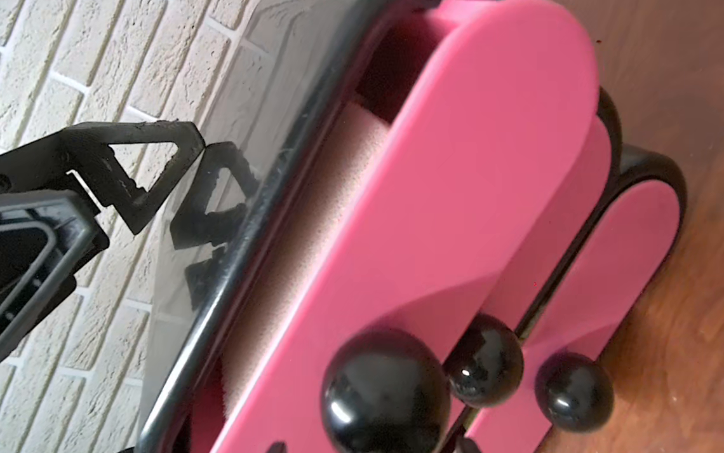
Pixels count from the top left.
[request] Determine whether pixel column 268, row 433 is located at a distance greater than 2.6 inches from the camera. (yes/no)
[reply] yes
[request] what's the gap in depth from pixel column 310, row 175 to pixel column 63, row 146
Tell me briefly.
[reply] 4.9 inches more distance.
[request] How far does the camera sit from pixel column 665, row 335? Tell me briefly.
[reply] Depth: 7.3 inches.
